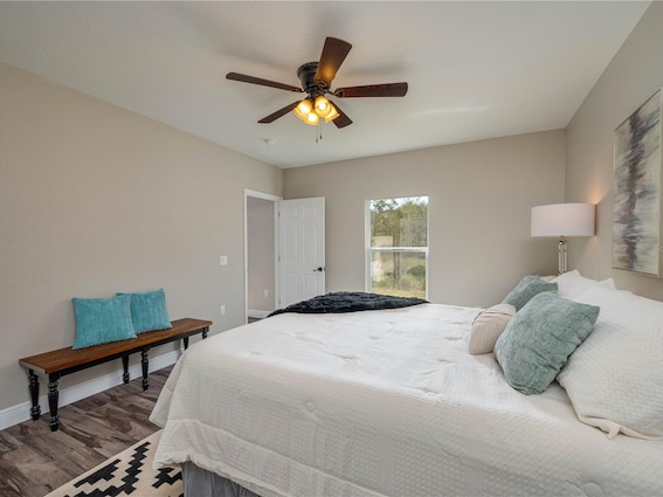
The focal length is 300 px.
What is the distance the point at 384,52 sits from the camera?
6.77 feet

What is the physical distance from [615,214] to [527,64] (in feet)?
4.10

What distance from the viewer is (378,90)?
6.66ft

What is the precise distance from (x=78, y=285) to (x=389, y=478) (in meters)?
2.81

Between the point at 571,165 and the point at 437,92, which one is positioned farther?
the point at 571,165

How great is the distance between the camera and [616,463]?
839 mm

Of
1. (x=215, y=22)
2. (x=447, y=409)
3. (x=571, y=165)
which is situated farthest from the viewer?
(x=571, y=165)

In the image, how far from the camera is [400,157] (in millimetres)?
4264

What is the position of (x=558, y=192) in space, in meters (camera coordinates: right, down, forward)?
(2.65, -0.66, 3.55)

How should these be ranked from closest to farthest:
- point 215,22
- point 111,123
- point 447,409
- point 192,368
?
point 447,409 → point 192,368 → point 215,22 → point 111,123

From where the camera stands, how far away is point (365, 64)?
219 centimetres

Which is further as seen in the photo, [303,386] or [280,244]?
[280,244]

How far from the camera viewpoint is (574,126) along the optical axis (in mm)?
3136

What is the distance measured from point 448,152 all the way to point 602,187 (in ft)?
6.19

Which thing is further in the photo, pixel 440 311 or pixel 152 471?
pixel 440 311

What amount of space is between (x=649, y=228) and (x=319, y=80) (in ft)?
6.81

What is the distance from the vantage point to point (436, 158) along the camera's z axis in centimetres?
405

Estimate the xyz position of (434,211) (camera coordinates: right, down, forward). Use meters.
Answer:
(1.40, -0.51, 4.09)

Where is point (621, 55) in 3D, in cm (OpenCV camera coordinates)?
(195, -130, 205)

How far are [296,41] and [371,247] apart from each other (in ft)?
10.1

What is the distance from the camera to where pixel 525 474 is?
0.90 metres

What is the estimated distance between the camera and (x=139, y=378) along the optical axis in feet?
9.49

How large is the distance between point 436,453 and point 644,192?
1803 mm
